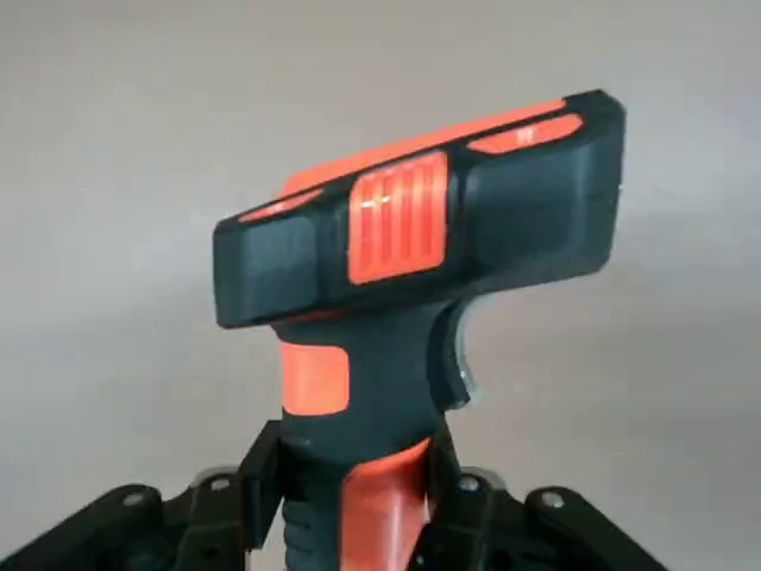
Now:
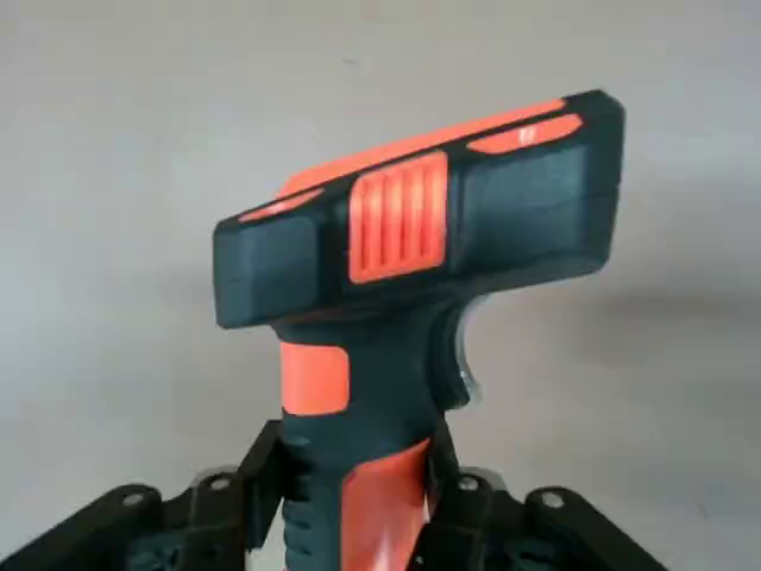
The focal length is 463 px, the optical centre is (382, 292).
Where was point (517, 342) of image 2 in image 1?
[611, 373]
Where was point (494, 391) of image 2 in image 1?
[597, 420]
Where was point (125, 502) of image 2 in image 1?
on the gripper
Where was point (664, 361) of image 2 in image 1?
[731, 366]
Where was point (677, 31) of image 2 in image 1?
[697, 109]
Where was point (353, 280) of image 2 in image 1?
moved
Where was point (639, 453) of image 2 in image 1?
[725, 447]
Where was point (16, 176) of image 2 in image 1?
[49, 294]
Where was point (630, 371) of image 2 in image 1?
[706, 380]
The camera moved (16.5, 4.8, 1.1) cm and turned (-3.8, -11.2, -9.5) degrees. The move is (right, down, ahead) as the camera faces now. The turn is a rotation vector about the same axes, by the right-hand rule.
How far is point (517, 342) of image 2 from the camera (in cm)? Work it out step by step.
In image 1: (611, 373)
Lens distortion: small
With the camera's turn undone = (611, 373) rotated by (3.8, 11.2, 9.5) degrees = (716, 398)
Disparity in x = 716 − 517 = 199 px
Pixels from centre = 716 − 382 = 334 px
Depth = (focal length × move right − pixels from centre × move ahead) ÷ disparity = (463 × 16.5 − 334 × 1.1) ÷ 199 = (7639.5 − 367.4) ÷ 199 = 7272.1 ÷ 199 = 36.5 cm
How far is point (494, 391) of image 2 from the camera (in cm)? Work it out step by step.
In image 1: (597, 420)
Lens distortion: small
With the camera's turn undone = (597, 420) rotated by (3.8, 11.2, 9.5) degrees = (688, 445)
Disparity in x = 688 − 494 = 194 px
Pixels from centre = 688 − 382 = 306 px
Depth = (focal length × move right − pixels from centre × move ahead) ÷ disparity = (463 × 16.5 − 306 × 1.1) ÷ 194 = (7639.5 − 336.6) ÷ 194 = 7302.9 ÷ 194 = 37.6 cm
